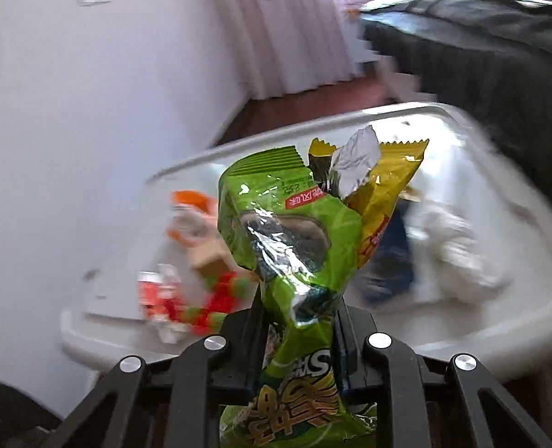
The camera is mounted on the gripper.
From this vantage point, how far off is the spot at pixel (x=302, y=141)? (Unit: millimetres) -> The depth of the spot at pixel (x=302, y=141) is 467 millimetres.
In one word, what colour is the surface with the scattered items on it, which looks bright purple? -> White
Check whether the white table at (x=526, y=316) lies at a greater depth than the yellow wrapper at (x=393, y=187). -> Yes
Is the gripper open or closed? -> The gripper is closed around the item it is holding.
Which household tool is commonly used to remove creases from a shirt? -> An iron
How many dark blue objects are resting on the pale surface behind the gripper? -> One
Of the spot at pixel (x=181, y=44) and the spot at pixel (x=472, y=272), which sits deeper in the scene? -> Ranking the spot at pixel (x=181, y=44) and the spot at pixel (x=472, y=272) by depth, the farther comes out as the spot at pixel (x=181, y=44).
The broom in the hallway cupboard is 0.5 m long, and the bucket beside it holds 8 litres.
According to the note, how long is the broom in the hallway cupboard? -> 0.5 m
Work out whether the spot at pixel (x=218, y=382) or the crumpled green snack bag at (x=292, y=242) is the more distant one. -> Comparing the crumpled green snack bag at (x=292, y=242) and the spot at pixel (x=218, y=382), the more distant object is the crumpled green snack bag at (x=292, y=242).
